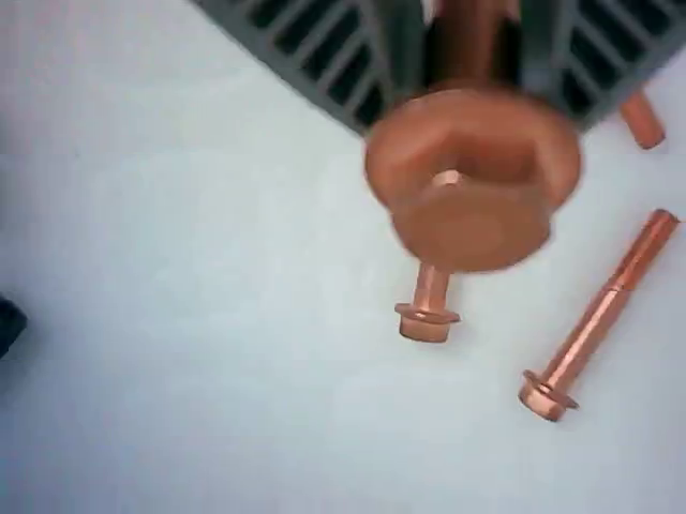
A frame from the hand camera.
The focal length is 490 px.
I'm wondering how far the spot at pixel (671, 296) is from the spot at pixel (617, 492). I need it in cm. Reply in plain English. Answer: They're about 12.5cm apart.
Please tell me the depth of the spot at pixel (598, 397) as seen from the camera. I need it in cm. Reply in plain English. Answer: Roughly 30.1cm from the viewpoint.
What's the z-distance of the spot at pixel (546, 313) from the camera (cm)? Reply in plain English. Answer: The spot at pixel (546, 313) sits about 30.7cm away.
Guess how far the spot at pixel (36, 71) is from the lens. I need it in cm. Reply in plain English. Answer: About 32.7cm.
